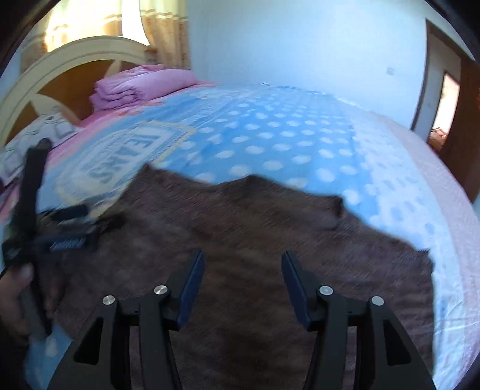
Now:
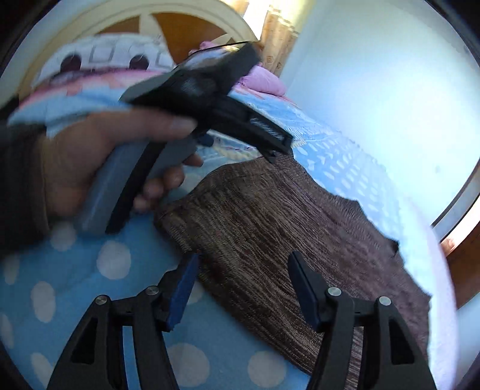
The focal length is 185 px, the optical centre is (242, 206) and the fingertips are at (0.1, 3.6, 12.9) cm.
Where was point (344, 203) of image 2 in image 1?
[231, 190]
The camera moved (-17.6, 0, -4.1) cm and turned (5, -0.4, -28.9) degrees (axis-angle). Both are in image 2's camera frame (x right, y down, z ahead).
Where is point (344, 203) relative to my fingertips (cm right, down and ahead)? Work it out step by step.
In image 1: (231, 190)
Lens distortion: too large to triangulate
Estimated depth: about 26.9 cm
Right of the camera: about 16.7 cm
Down from the camera: about -0.5 cm
Offset = (right, down, depth) - fingertips = (16.7, -0.5, 26.9) - (0.1, 3.6, 12.9) = (16.6, -4.1, 14.0) cm
Between the fingers? no
